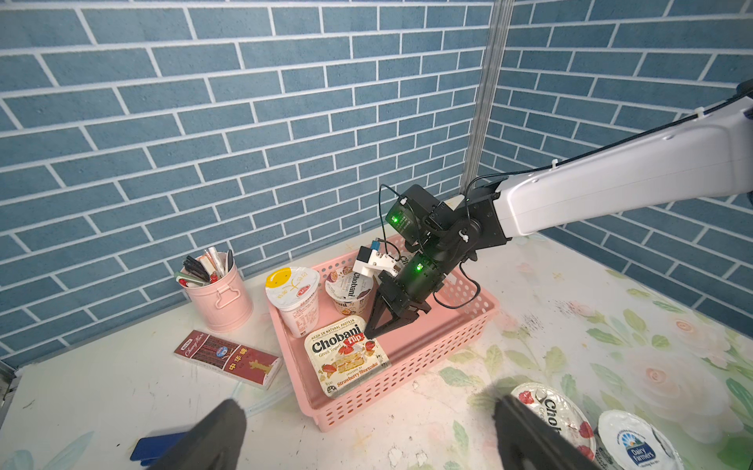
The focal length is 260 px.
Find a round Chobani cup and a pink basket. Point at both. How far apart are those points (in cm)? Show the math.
Round Chobani cup: pixel (349, 288), depth ≈ 50.5 cm
Pink basket: pixel (448, 320), depth ≈ 50.6 cm
Difference across the image ≈ 20.0 cm
Depth difference = 50.6 - 50.5 = 0.1 cm
Straight-line distance = √(difference across the image² + depth difference²) = √(20.0² + 0.1²) = 20.0 cm
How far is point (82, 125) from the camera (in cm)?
39.3
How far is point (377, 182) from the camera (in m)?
0.724
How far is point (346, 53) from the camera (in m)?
0.526
